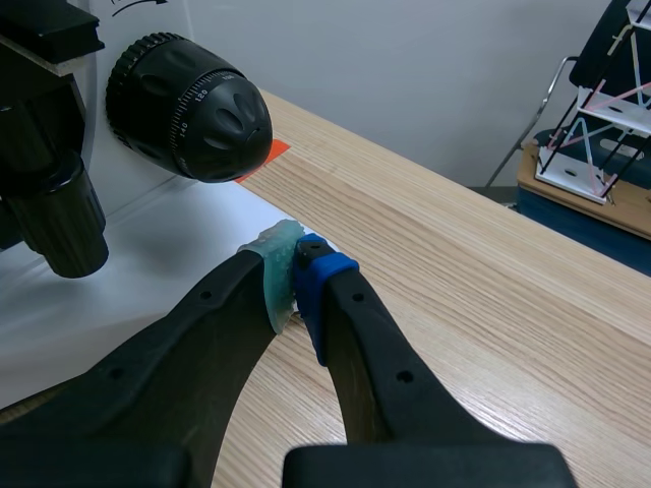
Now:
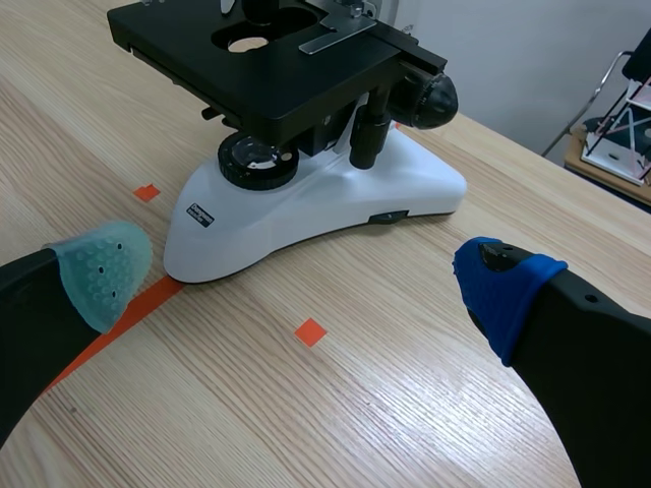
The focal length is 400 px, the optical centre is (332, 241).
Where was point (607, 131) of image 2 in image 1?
[561, 145]
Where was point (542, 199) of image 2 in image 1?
[478, 260]
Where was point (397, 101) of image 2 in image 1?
[139, 133]
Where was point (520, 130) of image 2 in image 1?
[469, 148]
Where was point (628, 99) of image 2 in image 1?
[579, 107]
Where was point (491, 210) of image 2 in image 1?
[398, 289]
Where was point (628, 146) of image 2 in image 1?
[585, 160]
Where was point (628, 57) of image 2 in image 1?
[573, 63]
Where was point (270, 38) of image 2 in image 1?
out of view
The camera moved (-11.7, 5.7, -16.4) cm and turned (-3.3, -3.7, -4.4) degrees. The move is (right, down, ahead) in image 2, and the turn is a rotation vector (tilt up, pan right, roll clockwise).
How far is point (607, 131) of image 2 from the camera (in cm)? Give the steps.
Match in image 1: (561, 145)
Lens distortion: small
Without the rotation = (561, 145) rotated by (3.3, 3.7, 4.4) degrees = (609, 136)
Disparity in y = 136 - 131 = 5 px, too small to triangulate
Depth by eye ~ 97.0 cm
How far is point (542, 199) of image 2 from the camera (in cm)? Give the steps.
Match in image 1: (478, 260)
Lens distortion: small
Without the rotation = (478, 260) rotated by (3.3, 3.7, 4.4) degrees = (507, 250)
Disparity in y = 250 - 199 = 51 px
Pixels from centre = 250 - 241 = 9 px
Depth = (focal length * move down - pixels from centre * move ahead) / disparity = (400 * 5.7 - 9 * (-16.4)) / 51 = (2280 - (-147.6)) / 51 = 2427.6 / 51 = 47.6 cm
